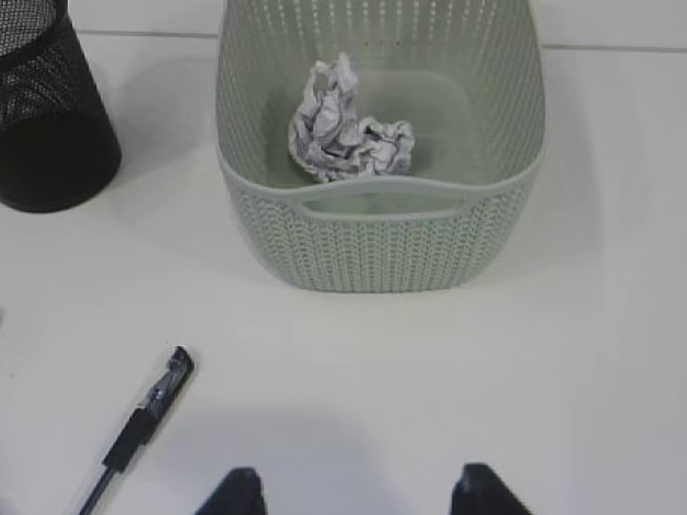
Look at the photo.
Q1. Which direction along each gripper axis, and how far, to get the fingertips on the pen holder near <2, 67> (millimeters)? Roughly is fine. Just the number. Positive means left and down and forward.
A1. (+160, -42, +275)

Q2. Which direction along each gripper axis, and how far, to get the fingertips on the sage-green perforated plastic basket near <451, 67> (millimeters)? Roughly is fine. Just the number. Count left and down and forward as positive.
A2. (-70, -31, +401)

